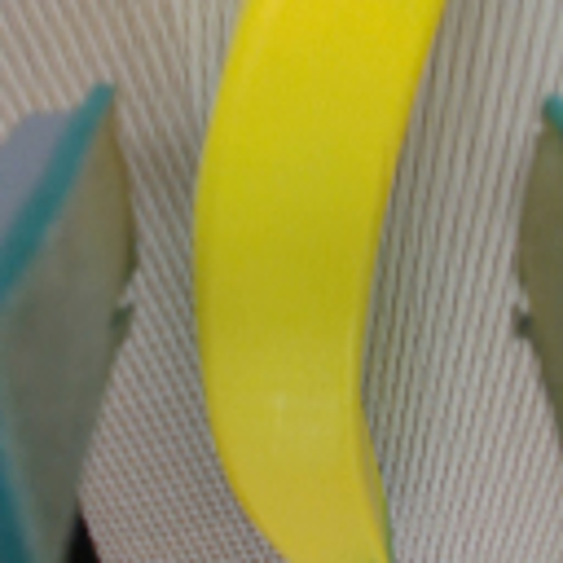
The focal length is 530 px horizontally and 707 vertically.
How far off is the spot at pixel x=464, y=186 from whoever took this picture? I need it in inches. Approximately 4.1 inches.
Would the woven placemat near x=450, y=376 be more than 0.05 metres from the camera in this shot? Yep.
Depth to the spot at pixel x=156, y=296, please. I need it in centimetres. Approximately 10.6 centimetres.
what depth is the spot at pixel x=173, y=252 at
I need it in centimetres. Approximately 10.3 centimetres.
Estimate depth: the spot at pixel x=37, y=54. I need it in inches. Approximately 3.5 inches.
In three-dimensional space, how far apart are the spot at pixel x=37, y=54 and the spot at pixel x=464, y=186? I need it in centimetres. Approximately 7.9 centimetres.
